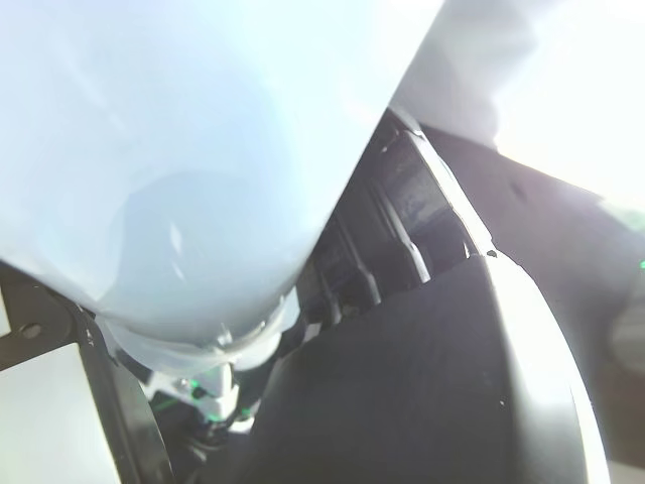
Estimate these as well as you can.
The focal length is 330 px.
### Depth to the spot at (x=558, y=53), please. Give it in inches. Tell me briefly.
The spot at (x=558, y=53) appears at a camera distance of 12.9 inches.

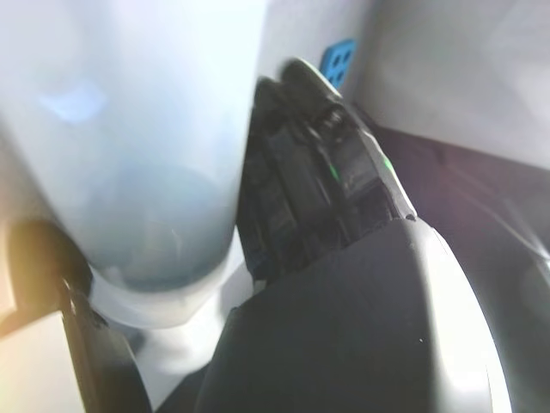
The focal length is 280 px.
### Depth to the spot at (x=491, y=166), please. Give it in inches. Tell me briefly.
The spot at (x=491, y=166) appears at a camera distance of 15.0 inches.

